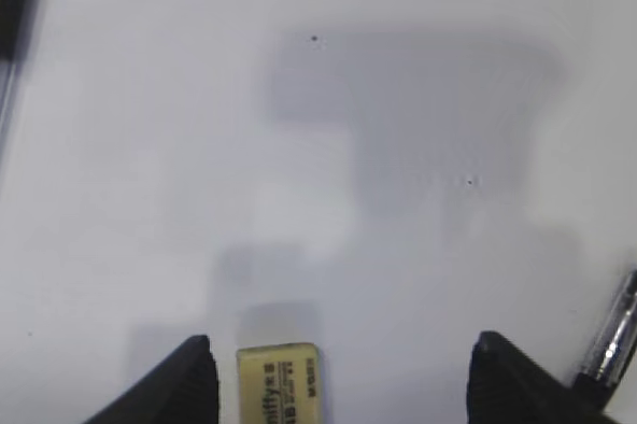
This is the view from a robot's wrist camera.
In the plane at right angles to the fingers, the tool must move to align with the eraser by two centimetres left and three centimetres down.
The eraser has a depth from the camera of fourteen centimetres.
